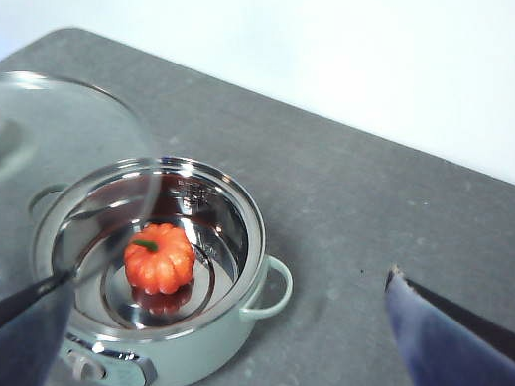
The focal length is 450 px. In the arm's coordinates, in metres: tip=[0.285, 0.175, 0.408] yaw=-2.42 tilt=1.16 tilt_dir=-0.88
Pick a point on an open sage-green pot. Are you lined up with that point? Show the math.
Open sage-green pot: at (203, 356)
Spot straight below the gripper: below the picture
Offset right in the picture ≈ 0.001 m
Offset up in the picture ≈ 0.124 m
Picture right, in the arm's axes = (cos(yaw), sin(yaw)) = (cos(-2.42), sin(-2.42)) = (-0.751, -0.661)
Picture up, in the arm's axes = (-sin(yaw), cos(yaw)) = (0.661, -0.751)
Move = offset right * picture right + offset up * picture up = 0.001 * (-0.751, -0.661) + 0.124 * (0.661, -0.751) = (0.081, -0.094) m
New position = tip + move = (0.285, 0.175) + (0.081, -0.094) = (0.366, 0.081) m
Distance to move = sqrt(0.081^2 + (-0.094)^2) = 0.124 m
Lined up (within 0.02 m)? 0.124 >= 0.02, so no
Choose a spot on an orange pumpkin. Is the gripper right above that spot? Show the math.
Orange pumpkin: at (160, 257)
Spot straight below the gripper: below the picture
Offset right in the picture ≈ -0.052 m
Offset up in the picture ≈ 0.220 m
Picture right, in the arm's axes = (cos(yaw), sin(yaw)) = (cos(-2.42), sin(-2.42)) = (-0.751, -0.661)
Picture up, in the arm's axes = (-sin(yaw), cos(yaw)) = (0.661, -0.751)
Move = offset right * picture right + offset up * picture up = -0.052 * (-0.751, -0.661) + 0.220 * (0.661, -0.751) = (0.184, -0.131) m
New position = tip + move = (0.285, 0.175) + (0.184, -0.131) = (0.469, 0.044) m
Distance to move = sqrt(0.184^2 + (-0.131)^2) = 0.226 m
Lined up (within 0.02 m)? 0.226 >= 0.02, so no
